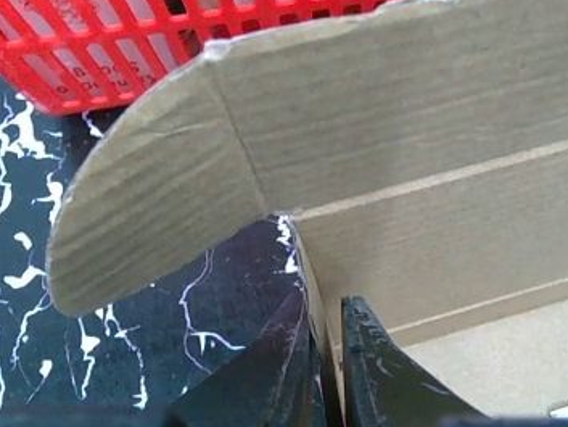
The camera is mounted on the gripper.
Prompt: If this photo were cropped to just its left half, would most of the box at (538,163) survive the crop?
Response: no

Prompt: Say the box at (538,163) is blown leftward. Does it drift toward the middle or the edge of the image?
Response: the middle

